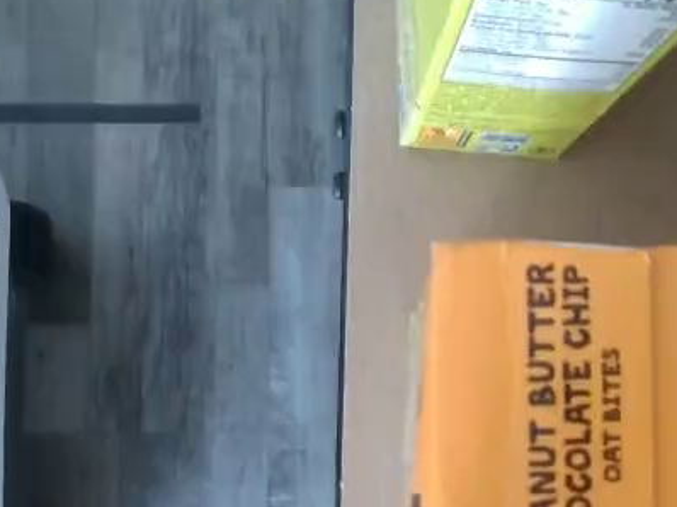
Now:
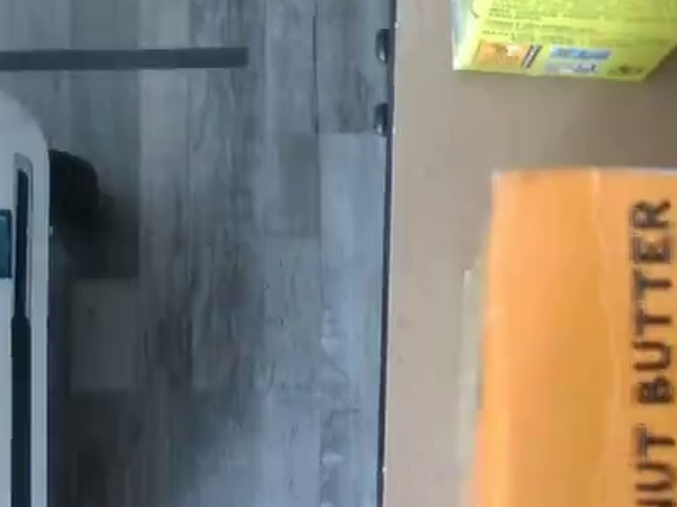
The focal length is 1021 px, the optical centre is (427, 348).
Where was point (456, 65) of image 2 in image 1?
[403, 142]
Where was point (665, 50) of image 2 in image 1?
[573, 136]
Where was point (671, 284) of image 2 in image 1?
[554, 322]
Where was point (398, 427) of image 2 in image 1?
[354, 448]
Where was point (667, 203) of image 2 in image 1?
[552, 265]
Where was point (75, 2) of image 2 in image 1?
[32, 59]
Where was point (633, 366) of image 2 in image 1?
[528, 379]
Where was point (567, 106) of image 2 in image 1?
[495, 178]
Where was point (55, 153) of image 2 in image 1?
[14, 204]
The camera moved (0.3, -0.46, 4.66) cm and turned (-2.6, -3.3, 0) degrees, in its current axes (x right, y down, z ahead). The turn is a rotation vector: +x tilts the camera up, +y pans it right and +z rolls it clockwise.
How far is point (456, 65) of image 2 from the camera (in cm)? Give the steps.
Same point in image 1: (403, 142)
Lens distortion: small
Corrected for the turn = (403, 142) rotated by (2.6, 3.3, 0) degrees = (462, 93)
Parallax in y = 93 - 65 = 28 px
Pixels from centre = 93 - 348 = -255 px
Depth = (focal length * move down - pixels from centre * move ahead) / parallax = (1021 * (-0.46) - (-255) * 4.66) / 28 = (-469.66 - (-1188.3)) / 28 = 718.64 / 28 = 25.7 cm
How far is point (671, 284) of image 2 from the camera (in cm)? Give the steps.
Same point in image 1: (554, 322)
Lens distortion: small
Corrected for the turn = (554, 322) rotated by (2.6, 3.3, 0) degrees = (615, 275)
Parallax in x = 615 - 671 = -56 px
Pixels from centre = 615 - 427 = 188 px
Depth = (focal length * move right - pixels from centre * move ahead) / parallax = (1021 * 0.3 - 188 * 4.66) / (-56) = (306.3 - 876.08) / (-56) = -569.78 / (-56) = 10.2 cm
